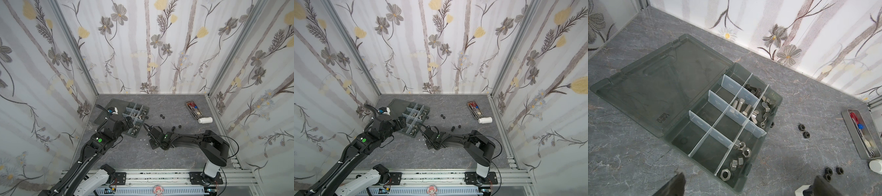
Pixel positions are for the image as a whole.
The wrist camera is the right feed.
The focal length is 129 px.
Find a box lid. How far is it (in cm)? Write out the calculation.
Location: (660, 84)
Endpoints: (624, 113), (697, 40)
Size in pixels = √((697 − 624)² + (113 − 40)²) = 103 px
Real size ≈ 30.7 cm
Depth = focal length × real size ÷ size in pixels = 129 × 30.7 ÷ 103 = 38.4 cm
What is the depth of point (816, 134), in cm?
48.5
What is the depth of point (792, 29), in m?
0.510
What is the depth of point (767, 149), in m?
0.390
